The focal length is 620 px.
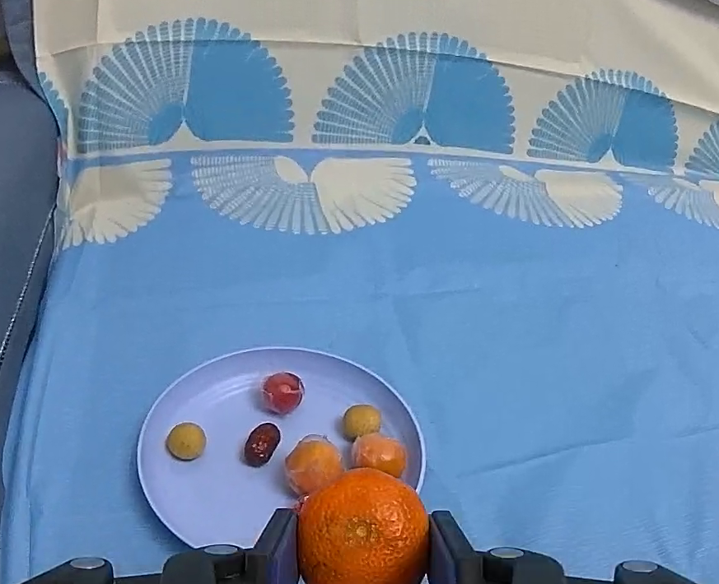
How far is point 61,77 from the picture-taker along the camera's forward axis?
64.4cm

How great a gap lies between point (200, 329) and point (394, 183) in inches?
12.98

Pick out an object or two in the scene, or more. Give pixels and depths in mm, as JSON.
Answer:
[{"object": "blue patterned sheet", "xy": [550, 337], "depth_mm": 558}, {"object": "dark date", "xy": [262, 444], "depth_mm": 411}, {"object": "pale blue plate", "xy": [196, 485], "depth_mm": 394}]

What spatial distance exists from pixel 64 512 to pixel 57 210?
0.39 m

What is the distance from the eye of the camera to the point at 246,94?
0.71 metres

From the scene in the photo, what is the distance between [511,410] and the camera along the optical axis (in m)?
0.48

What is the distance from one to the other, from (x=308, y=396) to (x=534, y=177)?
50.1 cm

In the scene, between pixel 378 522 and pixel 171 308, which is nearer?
pixel 378 522

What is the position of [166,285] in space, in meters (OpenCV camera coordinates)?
(-0.189, -0.010, 0.582)

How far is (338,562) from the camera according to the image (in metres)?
0.12

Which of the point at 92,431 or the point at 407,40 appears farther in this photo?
the point at 407,40

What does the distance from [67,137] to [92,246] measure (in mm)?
152

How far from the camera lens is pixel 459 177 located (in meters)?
0.78

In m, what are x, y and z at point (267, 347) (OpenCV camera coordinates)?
(-0.073, 0.043, 0.479)

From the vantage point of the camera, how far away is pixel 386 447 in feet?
1.32

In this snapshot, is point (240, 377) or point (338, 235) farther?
point (338, 235)

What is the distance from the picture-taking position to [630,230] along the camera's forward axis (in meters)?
0.73

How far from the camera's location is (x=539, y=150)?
83.5 cm
